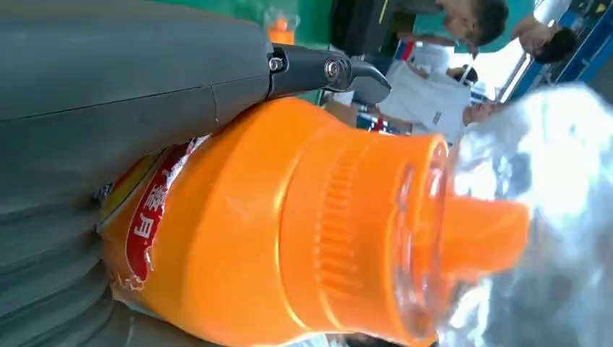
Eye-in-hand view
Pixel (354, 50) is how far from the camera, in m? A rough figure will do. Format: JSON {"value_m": 0.83}
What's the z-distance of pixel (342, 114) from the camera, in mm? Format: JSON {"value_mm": 1156}
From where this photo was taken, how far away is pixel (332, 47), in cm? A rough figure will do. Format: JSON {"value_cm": 89}
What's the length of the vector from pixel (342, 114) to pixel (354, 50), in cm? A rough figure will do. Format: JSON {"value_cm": 34}
